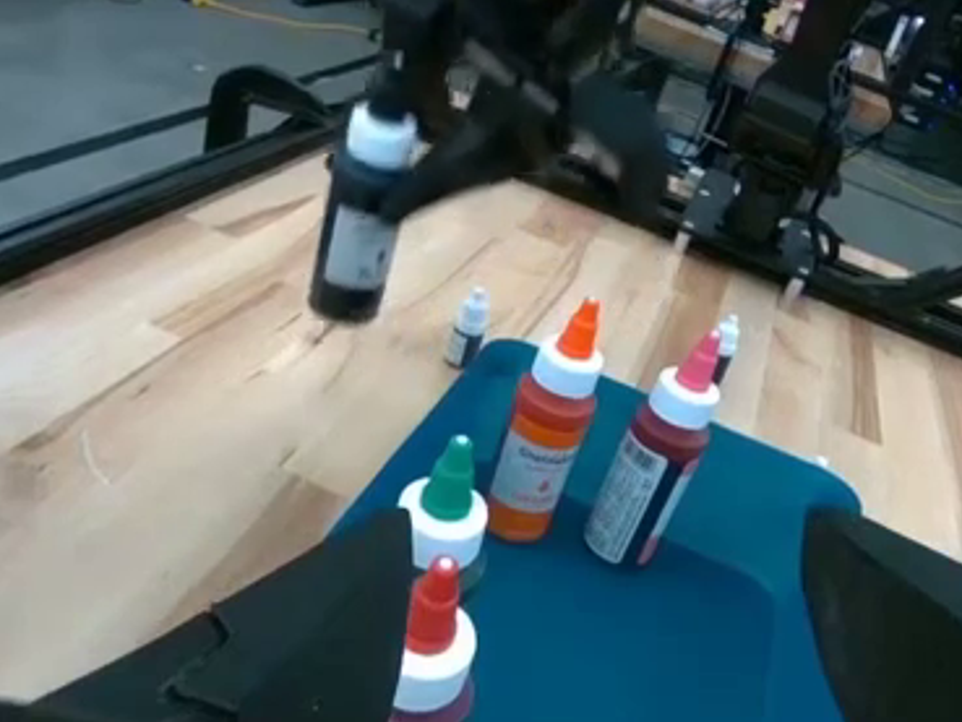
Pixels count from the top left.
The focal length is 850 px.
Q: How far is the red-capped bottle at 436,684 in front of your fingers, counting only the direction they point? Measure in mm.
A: 72 millimetres or so.
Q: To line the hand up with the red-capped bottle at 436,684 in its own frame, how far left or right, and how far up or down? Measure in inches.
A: Move the gripper 1.4 inches to the left and 3.1 inches down.
